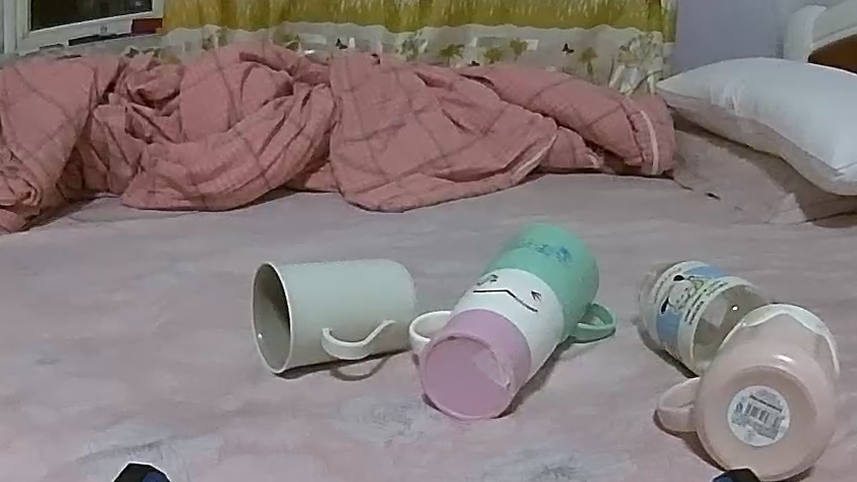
If this image were projected onto a thin screen and watched from behind the screen, would the pale pink mug at [769, 407] appear to the right or left of the white mug at [331, 315]?
A. right B. left
B.
Of the white mug at [331, 315] and the pale pink mug at [769, 407], how many sit further right in the photo than the pale pink mug at [769, 407]: one or none?
A. none B. one
A.
Which half of the photo should I crop off to keep the white pillow at [825, 124], left or right?
A. left B. right
A.
A case fits the white mug at [331, 315] snugly. Would there be room to spare if the white pillow at [825, 124] were put in it instead?
A. no B. yes
A.
Lit by the same flash from equal distance, which of the white mug at [331, 315] or the white pillow at [825, 124] would block more of the light?
A. the white pillow B. the white mug
A.
Suppose a radar at the camera lens pinged once. Would the echo off the pale pink mug at [769, 407] arrive before the echo off the white mug at [331, 315]?
A. yes B. no
A.
